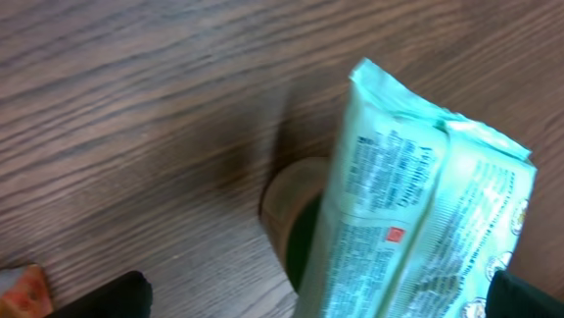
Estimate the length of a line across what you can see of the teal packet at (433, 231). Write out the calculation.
Physical size: about 6.8 cm
Endpoints: (321, 204), (511, 251)
Apparent size = sqrt((511 - 321)^2 + (251 - 204)^2) = 196 px
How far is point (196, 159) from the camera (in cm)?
17.8
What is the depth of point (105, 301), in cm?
7.5
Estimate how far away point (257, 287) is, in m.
0.208
